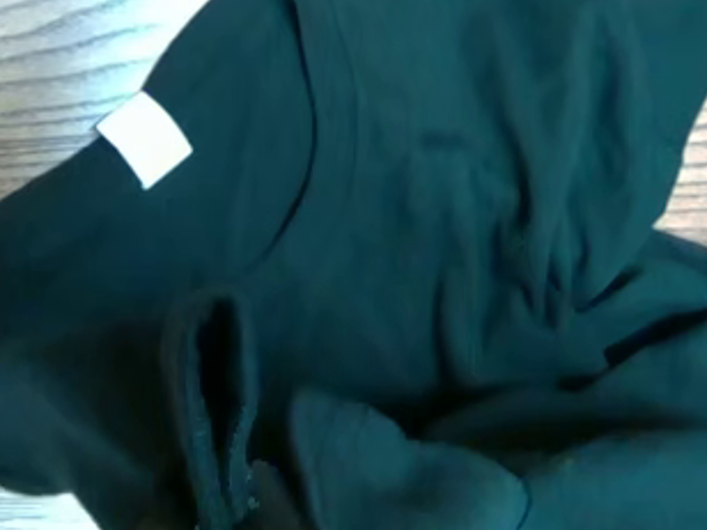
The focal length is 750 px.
Q1. does the spot at (696, 196) sit closer to the lens than the spot at (278, 251) does
A1. no

Q2. What is the distance between the spot at (182, 184) and the spot at (193, 108), measured point to point?
A2. 3.3 centimeters

Q3. Which is farther from the spot the photo was taken from, the spot at (636, 322) or the white neck tag?
A3. the spot at (636, 322)

